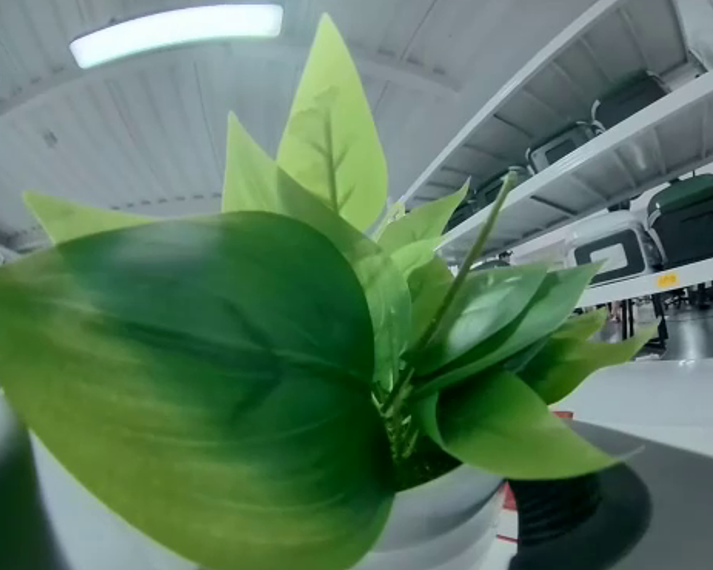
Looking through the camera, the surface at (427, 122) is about 207 centimetres away.
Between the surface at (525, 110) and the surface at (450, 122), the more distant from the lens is the surface at (450, 122).
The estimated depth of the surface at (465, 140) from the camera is 101 centimetres.
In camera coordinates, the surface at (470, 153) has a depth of 113 centimetres.
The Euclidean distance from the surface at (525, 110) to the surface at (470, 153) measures 38 centimetres.
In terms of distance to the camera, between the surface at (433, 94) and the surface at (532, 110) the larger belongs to the surface at (433, 94).
